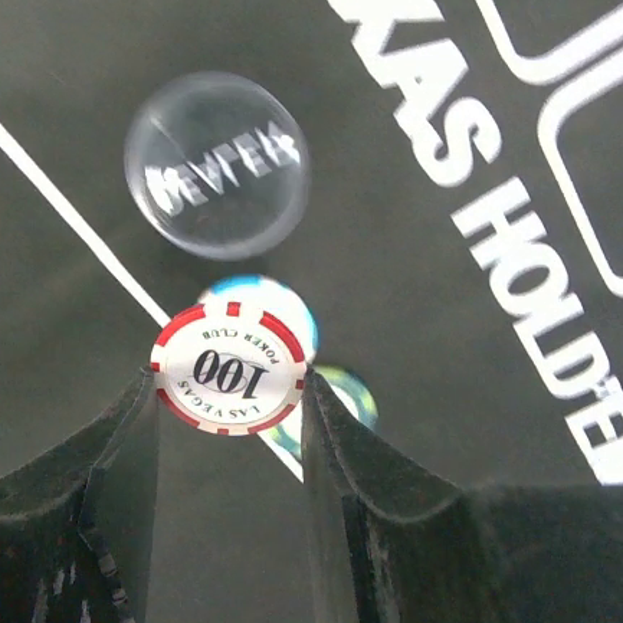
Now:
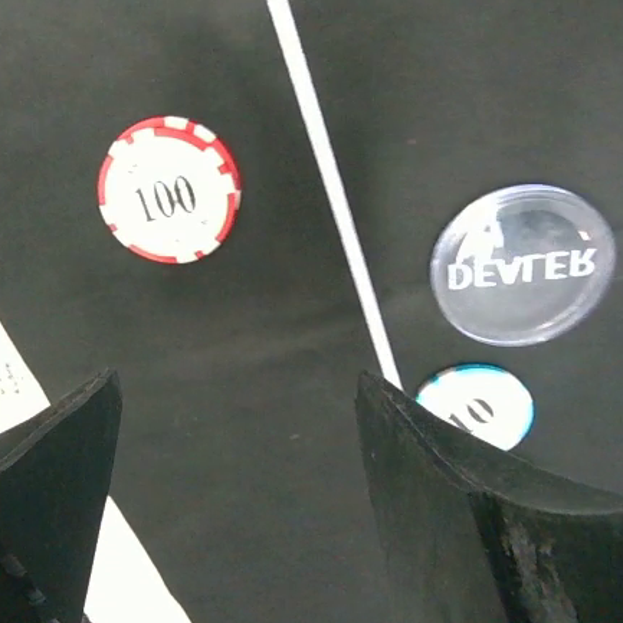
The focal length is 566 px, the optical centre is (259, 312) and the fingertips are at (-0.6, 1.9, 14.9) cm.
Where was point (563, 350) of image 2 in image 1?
[309, 241]
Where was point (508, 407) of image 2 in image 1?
[291, 319]
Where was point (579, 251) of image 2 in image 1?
[269, 139]
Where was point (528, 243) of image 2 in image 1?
[215, 146]
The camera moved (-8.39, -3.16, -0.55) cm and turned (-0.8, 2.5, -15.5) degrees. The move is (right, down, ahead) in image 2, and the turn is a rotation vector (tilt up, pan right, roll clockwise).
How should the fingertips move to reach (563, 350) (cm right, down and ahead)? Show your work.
Match in image 1: (309, 241)
Lens distortion: small
With the camera's turn undone = (309, 241) rotated by (0.8, -2.5, 15.5) degrees = (303, 246)
Shift in x = 303 - 563 = -260 px
Pixels from centre = 303 - 259 = 44 px
Depth = (focal length × move right - pixels from centre × move ahead) / shift = (566 × (-8.39) - 44 × (-0.55)) / (-260) = (-4748.74 - (-24.2)) / (-260) = -4724.54 / (-260) = 18.2 cm
Right of the camera = (x - centre x) × depth / focal length = (563 - 259) × 18.2 / 566 = 9.8 cm
Down from the camera = (y - centre y) × depth / focal length = (350 - 312) × 18.2 / 566 = 1.2 cm
From the fingertips = (right, down, depth) - fingertips = (9.8, 1.2, 18.2) - (-0.6, 1.9, 14.9) = (10.4, -0.7, 3.3) cm
Between the fingers? no
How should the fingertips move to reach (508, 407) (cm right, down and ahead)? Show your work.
Match in image 1: (291, 319)
Lens distortion: small
With the camera's turn undone = (291, 319) rotated by (0.8, -2.5, 15.5) degrees = (265, 316)
Shift in x = 265 - 508 = -243 px
Pixels from centre = 265 - 259 = 6 px
Depth = (focal length × move right - pixels from centre × move ahead) / shift = (566 × (-8.39) - 6 × (-0.55)) / (-243) = (-4748.74 - (-3.3)) / (-243) = -4745.44 / (-243) = 19.5 cm
Right of the camera = (x - centre x) × depth / focal length = (508 - 259) × 19.5 / 566 = 8.6 cm
Down from the camera = (y - centre y) × depth / focal length = (407 - 312) × 19.5 / 566 = 3.3 cm
From the fingertips = (right, down, depth) - fingertips = (8.6, 3.3, 19.5) - (-0.6, 1.9, 14.9) = (9.2, 1.4, 4.6) cm
Between the fingers? no
